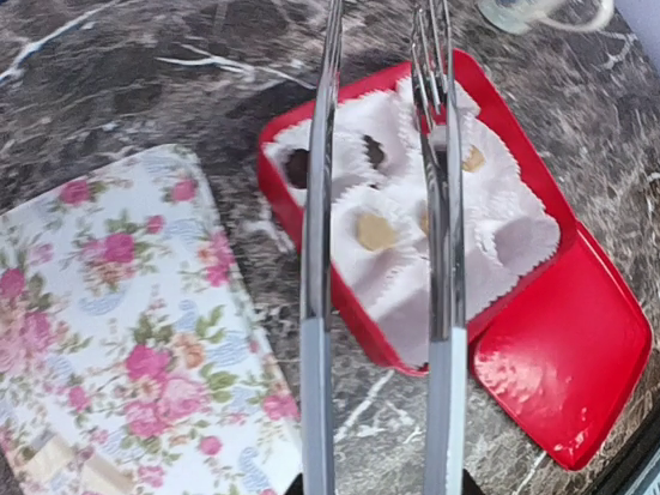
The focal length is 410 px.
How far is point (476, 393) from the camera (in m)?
0.31
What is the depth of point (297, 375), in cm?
27.3
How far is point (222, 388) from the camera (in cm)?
25.2
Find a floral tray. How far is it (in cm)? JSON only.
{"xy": [150, 441], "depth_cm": 23.1}
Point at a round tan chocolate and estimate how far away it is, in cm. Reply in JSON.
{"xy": [376, 235], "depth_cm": 28.6}
